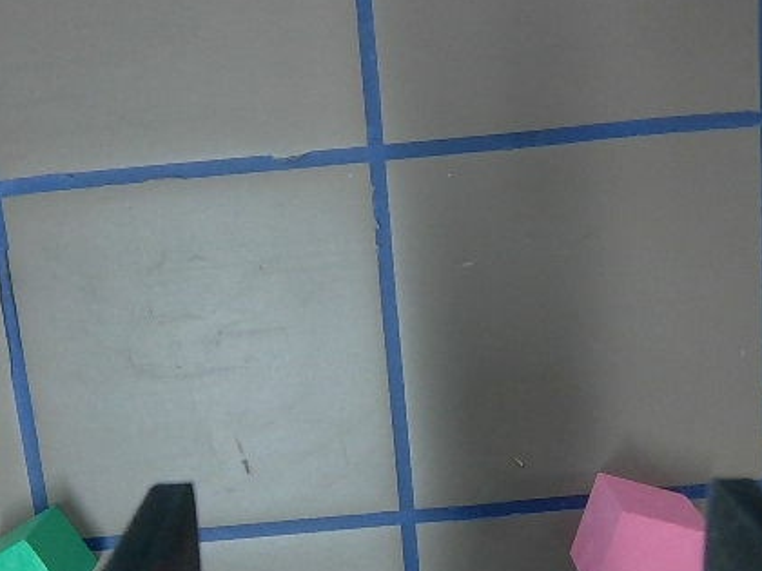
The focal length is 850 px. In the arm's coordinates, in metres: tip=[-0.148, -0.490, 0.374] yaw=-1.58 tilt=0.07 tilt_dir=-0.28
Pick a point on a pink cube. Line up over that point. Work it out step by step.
Pink cube: at (639, 542)
Where the gripper would land: (412, 267)
Offset right in the image ≈ 0.129 m
Offset up in the image ≈ -0.156 m
Image right, in the arm's axes = (cos(yaw), sin(yaw)) = (cos(-1.58), sin(-1.58)) = (-0.009, -1.000)
Image up, in the arm's axes = (-sin(yaw), cos(yaw)) = (1.000, -0.009)
Move = offset right × image right + offset up × image up = 0.129 × (-0.009, -1.000) + (-0.156) × (1.000, -0.009) = (-0.157, -0.128) m
Target = tip + move = (-0.148, -0.490) + (-0.157, -0.128) = (-0.305, -0.618) m
Length of the move = √((-0.157)² + (-0.128)²) = 0.203 m
Lined up before moving (within 0.02 m)? 0.203 ≥ 0.02, so no
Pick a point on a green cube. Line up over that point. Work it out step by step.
Green cube: at (42, 555)
Where the gripper would land: (412, 267)
Offset right in the image ≈ -0.227 m
Offset up in the image ≈ -0.169 m
Image right, in the arm's axes = (cos(yaw), sin(yaw)) = (cos(-1.58), sin(-1.58)) = (-0.009, -1.000)
Image up, in the arm's axes = (-sin(yaw), cos(yaw)) = (1.000, -0.009)
Move = offset right × image right + offset up × image up = -0.227 × (-0.009, -1.000) + (-0.169) × (1.000, -0.009) = (-0.167, 0.229) m
Target = tip + move = (-0.148, -0.490) + (-0.167, 0.229) = (-0.315, -0.261) m
Length of the move = √((-0.167)² + 0.229²) = 0.283 m
Lined up before moving (within 0.02 m)? 0.283 ≥ 0.02, so no
